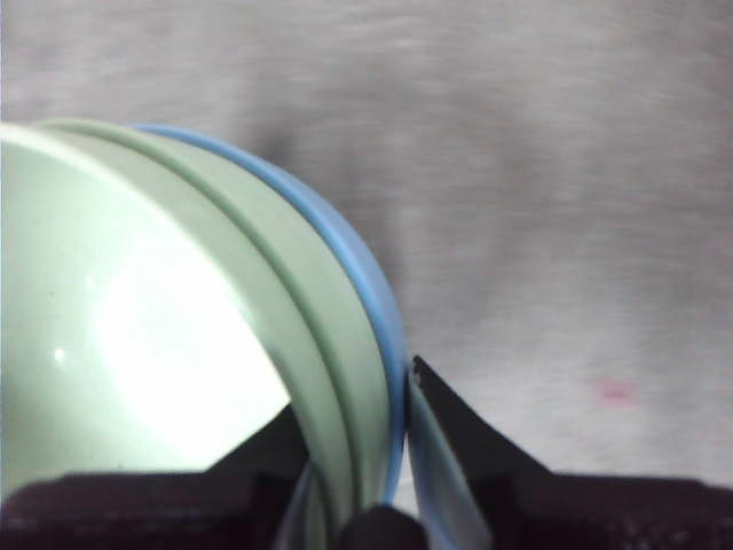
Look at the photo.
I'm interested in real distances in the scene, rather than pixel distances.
**Question:** For the log: distance between point (646, 140) and point (140, 387)?
**Answer:** Around 18.4 cm.

**Question:** Which object, point (121, 88) or point (716, 322), has more distance to the camera?
**Answer:** Point (121, 88), I'd say.

**Question:** What's the range from the camera to point (187, 447)?
**Answer:** Roughly 15.7 cm.

